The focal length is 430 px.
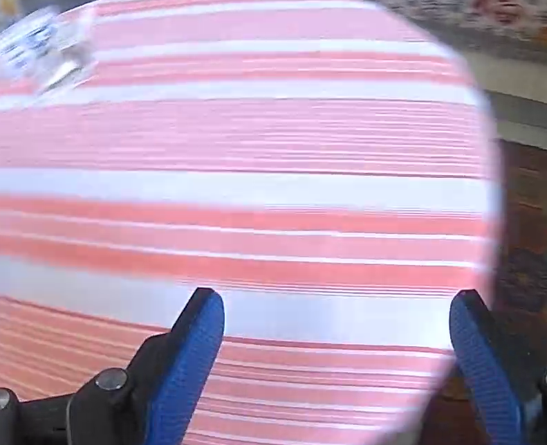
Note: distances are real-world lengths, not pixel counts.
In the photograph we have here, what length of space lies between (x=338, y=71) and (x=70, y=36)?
25.9cm

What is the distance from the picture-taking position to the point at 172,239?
0.229 metres

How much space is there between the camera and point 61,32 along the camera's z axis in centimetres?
36.9

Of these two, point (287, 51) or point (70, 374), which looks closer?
point (70, 374)

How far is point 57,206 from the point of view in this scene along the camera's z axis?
0.258 m

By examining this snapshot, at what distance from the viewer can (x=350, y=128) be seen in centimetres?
27.9

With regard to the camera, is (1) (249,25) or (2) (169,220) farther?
(1) (249,25)

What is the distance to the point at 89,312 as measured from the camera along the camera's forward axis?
0.202 m

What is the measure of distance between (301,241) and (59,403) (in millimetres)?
159

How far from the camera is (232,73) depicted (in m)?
0.344

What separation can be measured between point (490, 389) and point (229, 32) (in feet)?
1.333

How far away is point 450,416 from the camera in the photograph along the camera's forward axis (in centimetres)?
54.3

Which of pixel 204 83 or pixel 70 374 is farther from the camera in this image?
pixel 204 83

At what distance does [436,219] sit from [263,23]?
11.66 inches

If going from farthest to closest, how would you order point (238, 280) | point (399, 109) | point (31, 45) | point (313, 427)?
point (31, 45) → point (399, 109) → point (238, 280) → point (313, 427)

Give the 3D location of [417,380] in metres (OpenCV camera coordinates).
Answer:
(0.057, 0.066, 0.161)

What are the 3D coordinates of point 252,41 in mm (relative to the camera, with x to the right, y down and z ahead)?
(-23, -170, 383)

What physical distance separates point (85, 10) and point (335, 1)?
0.362 metres

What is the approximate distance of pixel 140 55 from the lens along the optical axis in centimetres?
39.1

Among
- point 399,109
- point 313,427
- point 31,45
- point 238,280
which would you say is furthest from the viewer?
point 31,45

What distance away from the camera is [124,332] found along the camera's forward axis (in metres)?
0.193

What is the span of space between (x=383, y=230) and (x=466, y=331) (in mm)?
127

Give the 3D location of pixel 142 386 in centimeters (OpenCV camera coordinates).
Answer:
(-2.6, 3.2, 7.7)
